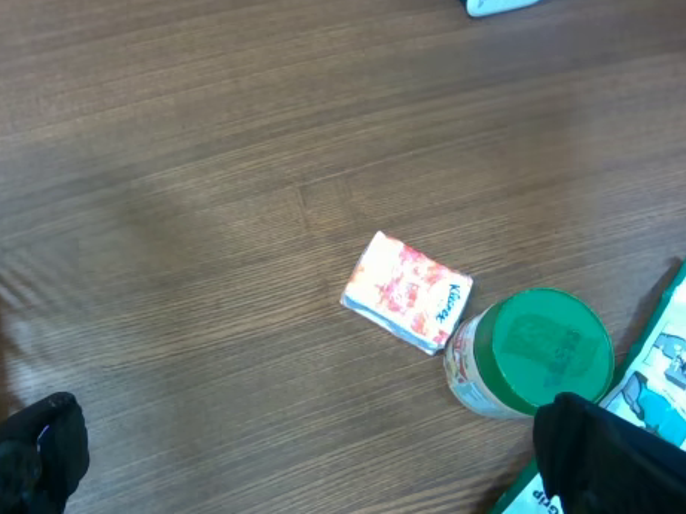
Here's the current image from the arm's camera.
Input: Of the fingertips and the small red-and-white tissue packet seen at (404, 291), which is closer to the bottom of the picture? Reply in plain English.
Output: The fingertips are closer to the bottom edge than the small red-and-white tissue packet seen at (404, 291).
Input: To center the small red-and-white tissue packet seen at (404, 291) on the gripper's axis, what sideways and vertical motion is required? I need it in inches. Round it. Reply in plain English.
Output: To line the gripper up with the small red-and-white tissue packet seen at (404, 291) in its own frame, it should move 2 in to the right and 4 in down.
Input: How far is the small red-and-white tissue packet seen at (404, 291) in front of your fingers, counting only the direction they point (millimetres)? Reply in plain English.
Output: Ignoring sideways offset, the small red-and-white tissue packet seen at (404, 291) is ahead of the fingertips along the gripper's pointing direction by 200 mm.
